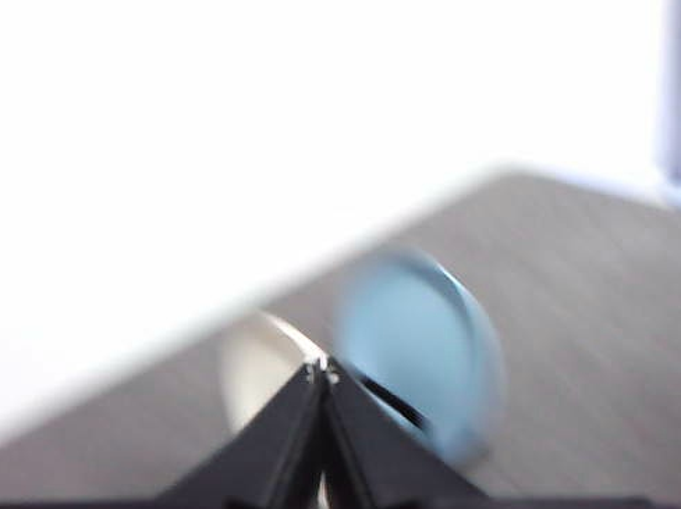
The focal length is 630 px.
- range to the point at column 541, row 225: 104.7 cm
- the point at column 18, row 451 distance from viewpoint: 76.8 cm
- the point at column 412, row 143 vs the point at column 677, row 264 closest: the point at column 677, row 264
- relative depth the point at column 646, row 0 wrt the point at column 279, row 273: 36.1 cm
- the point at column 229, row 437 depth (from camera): 73.7 cm
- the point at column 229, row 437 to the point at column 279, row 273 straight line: 32.8 cm
